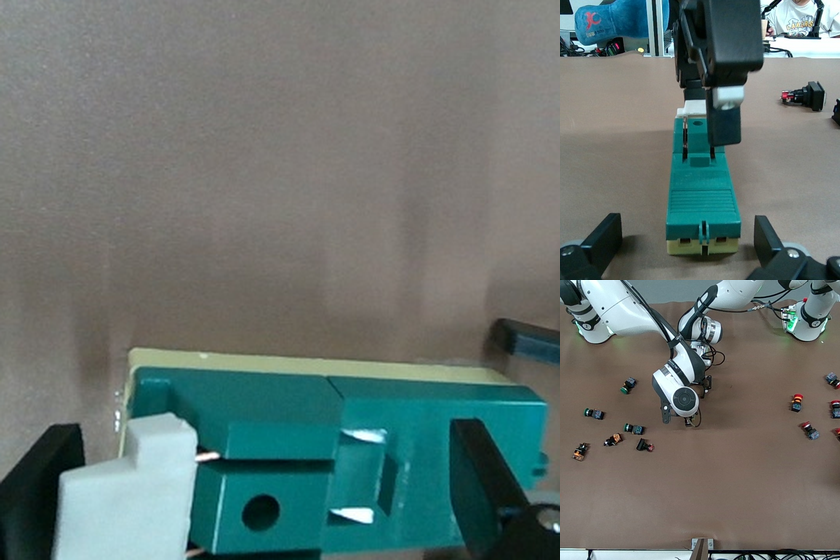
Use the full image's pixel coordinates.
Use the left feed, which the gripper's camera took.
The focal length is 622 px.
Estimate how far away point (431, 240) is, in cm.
20.0
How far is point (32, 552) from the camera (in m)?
0.120
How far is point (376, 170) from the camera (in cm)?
19.2
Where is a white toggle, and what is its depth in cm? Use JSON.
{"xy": [120, 524], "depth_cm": 12.4}
